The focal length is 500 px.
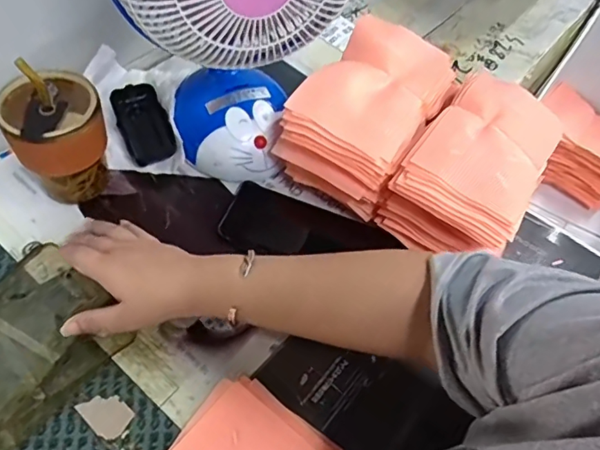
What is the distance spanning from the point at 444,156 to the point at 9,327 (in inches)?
16.36

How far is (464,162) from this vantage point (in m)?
0.464

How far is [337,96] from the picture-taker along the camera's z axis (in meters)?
0.510

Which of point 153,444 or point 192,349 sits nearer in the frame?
point 153,444

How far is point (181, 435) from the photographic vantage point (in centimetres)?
39.8

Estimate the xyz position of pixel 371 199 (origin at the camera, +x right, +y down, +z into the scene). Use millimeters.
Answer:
(70, -25, 502)

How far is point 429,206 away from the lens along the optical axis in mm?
462

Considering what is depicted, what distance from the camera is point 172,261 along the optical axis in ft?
1.373

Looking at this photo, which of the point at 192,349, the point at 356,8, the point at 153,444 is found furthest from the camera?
the point at 356,8

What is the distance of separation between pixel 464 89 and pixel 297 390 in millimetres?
354

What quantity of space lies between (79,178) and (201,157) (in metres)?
0.126

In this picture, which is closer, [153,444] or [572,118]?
[153,444]

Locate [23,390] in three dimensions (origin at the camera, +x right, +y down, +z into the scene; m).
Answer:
(-0.224, 0.135, 0.400)

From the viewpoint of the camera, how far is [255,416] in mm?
407

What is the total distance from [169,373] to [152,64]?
392 mm

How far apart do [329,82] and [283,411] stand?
31.5 cm

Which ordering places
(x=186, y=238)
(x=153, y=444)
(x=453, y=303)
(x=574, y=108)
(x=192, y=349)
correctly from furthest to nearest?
(x=574, y=108) → (x=186, y=238) → (x=192, y=349) → (x=153, y=444) → (x=453, y=303)

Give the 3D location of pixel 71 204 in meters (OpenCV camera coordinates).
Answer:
(-0.237, -0.021, 0.518)

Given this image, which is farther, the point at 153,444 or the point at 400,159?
the point at 400,159

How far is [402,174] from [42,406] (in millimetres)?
366

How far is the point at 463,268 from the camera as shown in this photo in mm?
364

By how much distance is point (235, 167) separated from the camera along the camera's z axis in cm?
54.2

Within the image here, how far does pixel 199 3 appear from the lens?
38.3 cm
